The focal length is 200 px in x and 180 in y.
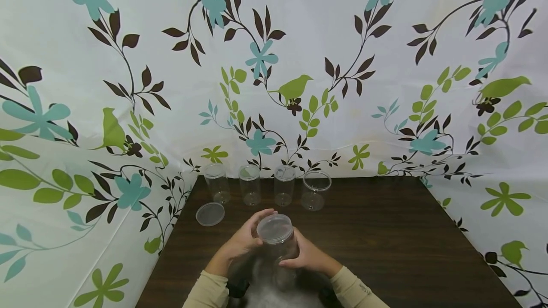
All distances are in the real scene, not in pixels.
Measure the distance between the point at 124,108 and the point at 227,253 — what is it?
419 millimetres

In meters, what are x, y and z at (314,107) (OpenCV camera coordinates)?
(0.113, -0.146, 0.552)

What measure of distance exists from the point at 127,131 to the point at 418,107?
29.71 inches

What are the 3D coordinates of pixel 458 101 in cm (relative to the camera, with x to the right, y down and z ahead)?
(51.9, -16.5, 54.7)

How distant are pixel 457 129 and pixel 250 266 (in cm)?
78.4

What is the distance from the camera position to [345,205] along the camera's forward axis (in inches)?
30.81

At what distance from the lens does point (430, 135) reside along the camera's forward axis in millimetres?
633

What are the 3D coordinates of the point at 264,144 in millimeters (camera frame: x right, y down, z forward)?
(-32, -37, 675)

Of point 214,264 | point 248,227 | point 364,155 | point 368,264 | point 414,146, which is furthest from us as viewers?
point 364,155

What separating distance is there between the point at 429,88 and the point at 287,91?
385mm

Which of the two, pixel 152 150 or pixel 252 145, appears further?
pixel 252 145

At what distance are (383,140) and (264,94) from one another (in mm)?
456

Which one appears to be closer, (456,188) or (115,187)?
(115,187)

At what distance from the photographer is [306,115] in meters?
0.577

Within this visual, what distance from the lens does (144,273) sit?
537mm

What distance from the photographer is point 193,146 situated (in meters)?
0.669

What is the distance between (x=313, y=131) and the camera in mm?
617

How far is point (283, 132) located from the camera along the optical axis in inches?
24.99

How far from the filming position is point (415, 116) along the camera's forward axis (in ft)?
1.936

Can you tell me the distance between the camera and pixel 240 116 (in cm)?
59.9

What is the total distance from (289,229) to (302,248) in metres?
0.066

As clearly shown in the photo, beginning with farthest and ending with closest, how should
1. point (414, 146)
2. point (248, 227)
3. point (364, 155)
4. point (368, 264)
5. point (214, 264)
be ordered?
point (364, 155), point (414, 146), point (368, 264), point (248, 227), point (214, 264)

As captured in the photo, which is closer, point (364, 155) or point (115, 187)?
point (115, 187)
